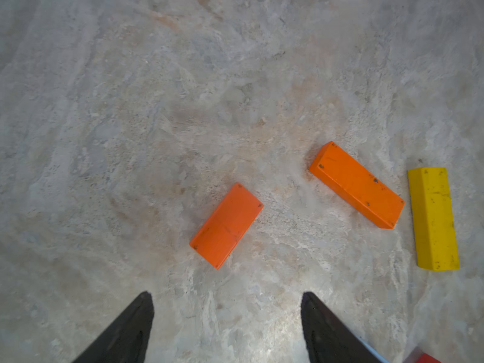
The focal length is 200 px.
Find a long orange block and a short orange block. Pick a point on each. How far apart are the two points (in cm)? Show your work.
Long orange block: pixel (357, 185), depth ≈ 18.5 cm
Short orange block: pixel (227, 225), depth ≈ 16.1 cm
Gap across the image ≈ 12.2 cm
Depth gap = 18.5 - 16.1 = 2.4 cm
Distance = √(gap across the image² + depth gap²) = √(12.2² + 2.4²) = 12.4 cm
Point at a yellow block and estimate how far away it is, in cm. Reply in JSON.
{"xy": [433, 220], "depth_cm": 19.4}
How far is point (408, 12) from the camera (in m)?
0.238
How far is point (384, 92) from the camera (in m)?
0.219
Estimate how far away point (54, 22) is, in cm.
17.2
